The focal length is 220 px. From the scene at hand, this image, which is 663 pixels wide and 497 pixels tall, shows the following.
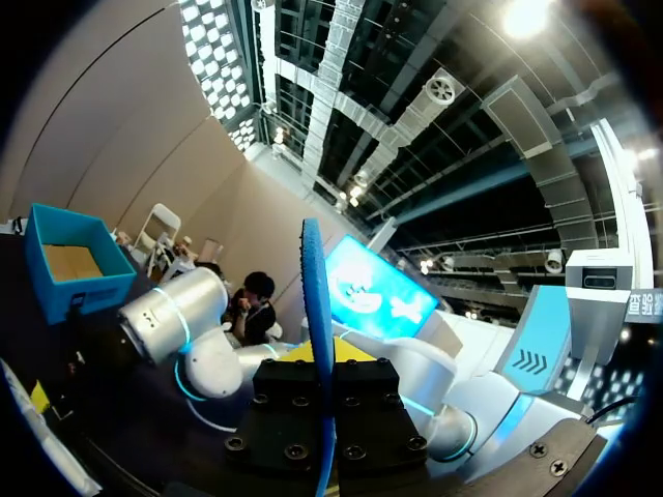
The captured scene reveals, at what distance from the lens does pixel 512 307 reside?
245.59 inches

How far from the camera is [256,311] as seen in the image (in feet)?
4.909

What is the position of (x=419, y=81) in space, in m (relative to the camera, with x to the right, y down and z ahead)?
(2.140, -4.137, 3.709)

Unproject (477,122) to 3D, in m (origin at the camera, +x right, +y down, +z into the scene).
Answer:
(3.683, -3.280, 3.817)

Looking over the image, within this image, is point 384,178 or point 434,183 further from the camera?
point 384,178

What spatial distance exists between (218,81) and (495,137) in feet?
27.456

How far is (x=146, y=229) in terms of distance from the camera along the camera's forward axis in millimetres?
1800

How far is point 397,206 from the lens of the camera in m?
8.446

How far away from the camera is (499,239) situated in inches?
220.99

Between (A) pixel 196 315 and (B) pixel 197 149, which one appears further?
(B) pixel 197 149

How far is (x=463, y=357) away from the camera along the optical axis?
222.6 centimetres

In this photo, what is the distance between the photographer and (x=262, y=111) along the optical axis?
7563mm

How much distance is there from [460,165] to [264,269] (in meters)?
5.820

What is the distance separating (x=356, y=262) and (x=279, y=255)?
0.808 m

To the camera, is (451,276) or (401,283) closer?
(401,283)

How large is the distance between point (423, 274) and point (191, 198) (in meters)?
10.342

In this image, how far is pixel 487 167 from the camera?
4.340 metres

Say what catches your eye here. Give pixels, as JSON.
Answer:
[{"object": "insole", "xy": [317, 311]}]
